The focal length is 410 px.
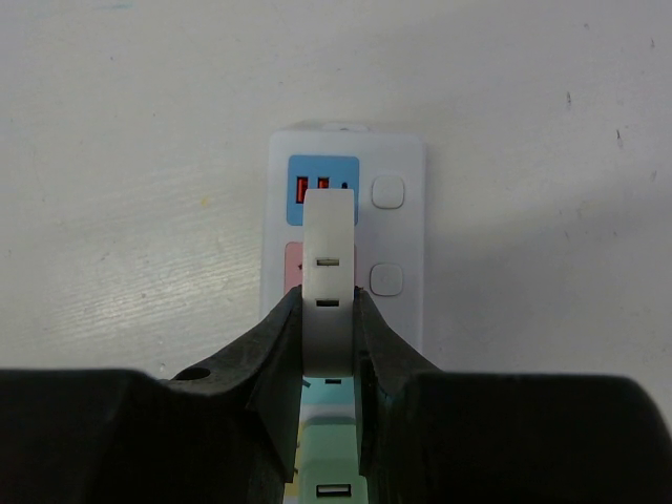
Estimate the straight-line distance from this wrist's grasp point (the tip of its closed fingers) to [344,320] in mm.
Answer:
20

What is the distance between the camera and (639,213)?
23.2 cm

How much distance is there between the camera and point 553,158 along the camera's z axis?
23.2cm

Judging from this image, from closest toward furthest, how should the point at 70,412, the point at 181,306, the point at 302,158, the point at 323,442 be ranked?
the point at 70,412 → the point at 323,442 → the point at 302,158 → the point at 181,306

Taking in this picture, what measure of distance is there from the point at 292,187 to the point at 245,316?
7.6 cm

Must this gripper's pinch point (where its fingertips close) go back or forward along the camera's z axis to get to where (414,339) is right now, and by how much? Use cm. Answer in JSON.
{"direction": "forward", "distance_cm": 4.4}

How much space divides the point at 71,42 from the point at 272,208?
0.15 metres

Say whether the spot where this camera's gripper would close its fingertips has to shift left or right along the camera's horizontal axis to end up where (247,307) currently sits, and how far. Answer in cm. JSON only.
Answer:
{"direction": "left", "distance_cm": 4.7}

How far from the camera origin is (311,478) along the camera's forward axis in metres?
0.15

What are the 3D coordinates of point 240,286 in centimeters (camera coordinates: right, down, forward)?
(-5.5, 1.9, 22.1)

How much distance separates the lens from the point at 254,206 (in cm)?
22.4

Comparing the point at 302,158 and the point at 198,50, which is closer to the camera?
the point at 302,158

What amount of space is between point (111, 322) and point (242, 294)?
7.0cm

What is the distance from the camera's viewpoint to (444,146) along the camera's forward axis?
230 millimetres

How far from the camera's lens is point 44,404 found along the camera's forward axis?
3.3cm

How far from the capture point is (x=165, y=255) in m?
0.22

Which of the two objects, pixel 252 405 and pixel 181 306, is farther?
pixel 181 306

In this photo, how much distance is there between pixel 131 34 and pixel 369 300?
208 mm

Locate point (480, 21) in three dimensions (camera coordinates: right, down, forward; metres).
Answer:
(0.078, -0.131, 0.235)

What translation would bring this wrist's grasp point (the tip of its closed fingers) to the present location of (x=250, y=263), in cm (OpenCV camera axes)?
(-4.5, -1.1, 7.3)

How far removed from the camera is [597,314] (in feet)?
0.75

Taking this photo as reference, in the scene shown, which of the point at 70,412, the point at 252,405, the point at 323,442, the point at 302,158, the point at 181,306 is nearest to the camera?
the point at 70,412

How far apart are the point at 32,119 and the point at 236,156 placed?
0.11m

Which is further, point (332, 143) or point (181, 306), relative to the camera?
point (181, 306)

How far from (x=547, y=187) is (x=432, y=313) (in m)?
0.10

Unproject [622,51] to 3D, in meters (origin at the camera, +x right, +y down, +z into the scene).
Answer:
(0.161, -0.115, 0.237)

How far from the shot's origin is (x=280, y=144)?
19.6 centimetres
